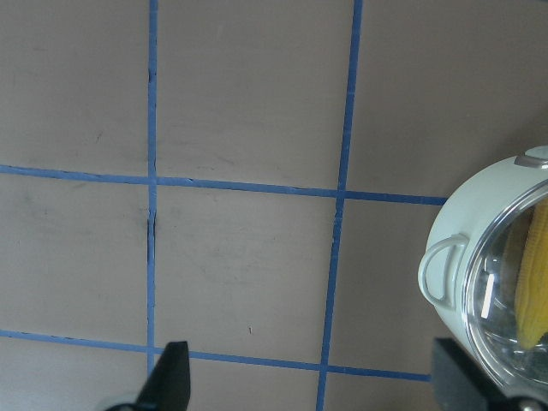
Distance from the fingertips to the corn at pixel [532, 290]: 14.5 inches.
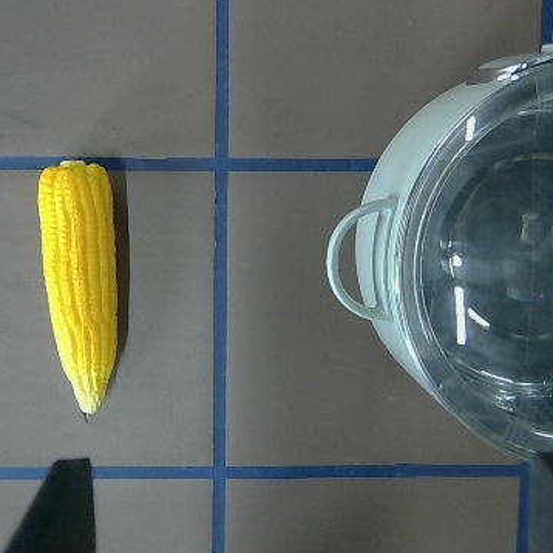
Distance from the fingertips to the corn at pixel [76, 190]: 14.2 inches.
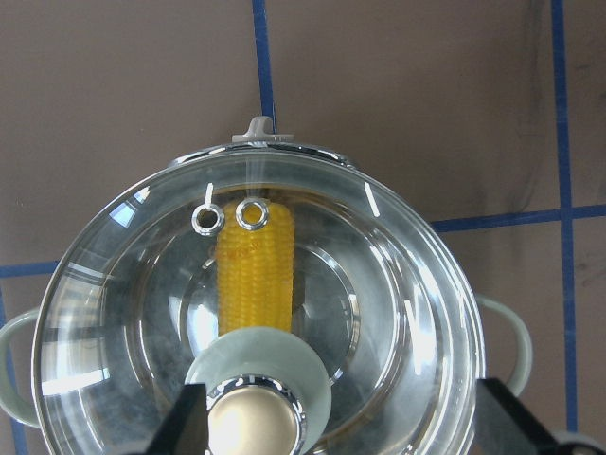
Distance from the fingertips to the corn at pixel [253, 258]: 4.9 inches.
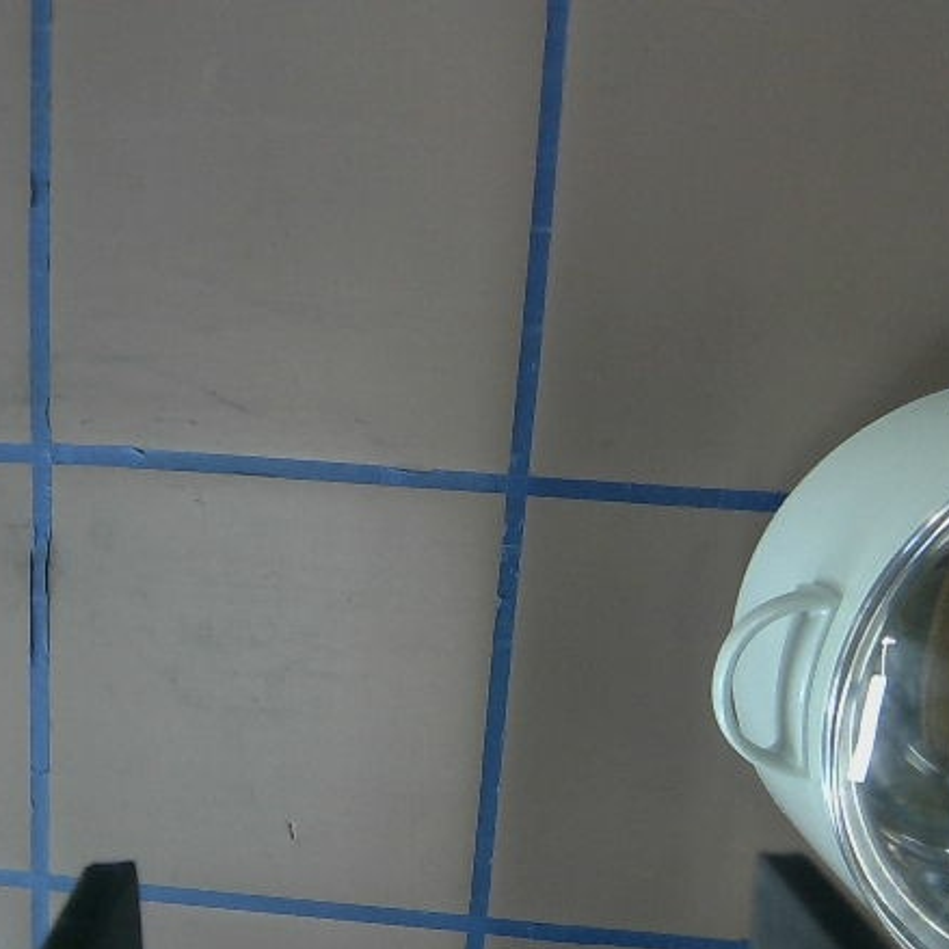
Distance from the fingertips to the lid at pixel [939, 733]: 14.7 inches.
